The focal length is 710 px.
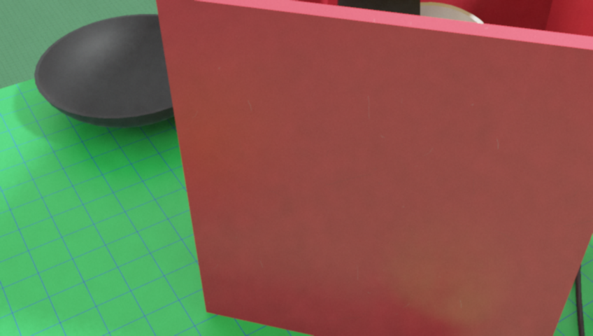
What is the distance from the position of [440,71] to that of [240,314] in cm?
21.9

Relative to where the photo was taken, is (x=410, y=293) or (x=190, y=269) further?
(x=190, y=269)

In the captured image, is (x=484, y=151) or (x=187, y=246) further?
(x=187, y=246)

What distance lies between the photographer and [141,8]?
248.3 centimetres

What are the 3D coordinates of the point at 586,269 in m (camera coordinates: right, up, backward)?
(0.191, -0.067, -0.469)

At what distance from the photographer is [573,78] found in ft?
0.900

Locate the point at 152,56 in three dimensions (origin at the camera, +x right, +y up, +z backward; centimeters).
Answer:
(-13.2, 10.2, -65.1)

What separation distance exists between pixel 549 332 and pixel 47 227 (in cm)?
33.9

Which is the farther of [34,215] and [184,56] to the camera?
[34,215]

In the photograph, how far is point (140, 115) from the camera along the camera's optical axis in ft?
1.772

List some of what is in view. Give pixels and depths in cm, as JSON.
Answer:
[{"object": "bowl", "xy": [108, 73], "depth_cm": 63.9}]

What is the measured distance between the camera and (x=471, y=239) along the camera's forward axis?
1.130 ft

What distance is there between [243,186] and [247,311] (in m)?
0.106

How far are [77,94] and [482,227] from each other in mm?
398

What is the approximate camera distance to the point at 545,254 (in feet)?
1.110

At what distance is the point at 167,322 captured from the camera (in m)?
0.441

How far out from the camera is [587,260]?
47.4cm

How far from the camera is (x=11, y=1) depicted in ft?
8.308
